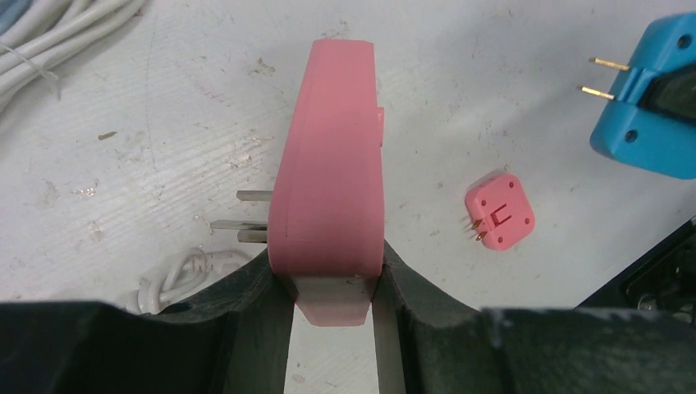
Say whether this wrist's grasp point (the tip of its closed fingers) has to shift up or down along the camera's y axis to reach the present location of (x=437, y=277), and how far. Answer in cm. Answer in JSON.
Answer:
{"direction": "down", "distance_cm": 5.5}

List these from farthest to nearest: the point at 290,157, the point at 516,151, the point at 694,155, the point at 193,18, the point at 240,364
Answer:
the point at 516,151, the point at 193,18, the point at 694,155, the point at 290,157, the point at 240,364

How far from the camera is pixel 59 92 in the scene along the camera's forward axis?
9.63 inches

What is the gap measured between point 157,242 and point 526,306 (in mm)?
352

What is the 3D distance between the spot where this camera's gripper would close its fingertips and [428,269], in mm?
205

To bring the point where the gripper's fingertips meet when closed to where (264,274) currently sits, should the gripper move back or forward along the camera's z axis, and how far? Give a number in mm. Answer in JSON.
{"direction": "back", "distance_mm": 50}

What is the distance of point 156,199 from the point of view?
26.3 centimetres

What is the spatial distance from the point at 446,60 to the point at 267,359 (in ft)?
1.04

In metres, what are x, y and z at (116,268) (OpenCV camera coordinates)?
(-0.167, 0.048, 0.256)

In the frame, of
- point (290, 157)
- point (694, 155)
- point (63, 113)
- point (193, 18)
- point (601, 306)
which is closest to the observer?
point (290, 157)

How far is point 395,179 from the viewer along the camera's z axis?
1.050 feet

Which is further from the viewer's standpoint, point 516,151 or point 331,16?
point 516,151

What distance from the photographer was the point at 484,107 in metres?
0.35

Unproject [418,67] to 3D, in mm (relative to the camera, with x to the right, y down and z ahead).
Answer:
(66, -123, 326)

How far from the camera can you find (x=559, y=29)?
0.37 meters

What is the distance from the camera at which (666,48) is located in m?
0.15

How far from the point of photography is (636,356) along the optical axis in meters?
0.03

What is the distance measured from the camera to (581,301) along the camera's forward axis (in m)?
0.39

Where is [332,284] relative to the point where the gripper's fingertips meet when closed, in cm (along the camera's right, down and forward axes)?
(0.1, 0.7, -4.9)

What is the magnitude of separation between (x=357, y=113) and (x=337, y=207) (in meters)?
0.04

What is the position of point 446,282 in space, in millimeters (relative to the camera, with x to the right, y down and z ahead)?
(95, 77, 337)

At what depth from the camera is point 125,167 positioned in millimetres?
257

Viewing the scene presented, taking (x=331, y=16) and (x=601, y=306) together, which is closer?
(x=331, y=16)

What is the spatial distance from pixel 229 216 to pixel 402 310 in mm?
230

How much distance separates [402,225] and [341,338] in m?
0.11

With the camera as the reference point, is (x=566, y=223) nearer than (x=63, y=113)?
No

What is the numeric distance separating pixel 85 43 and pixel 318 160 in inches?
9.23
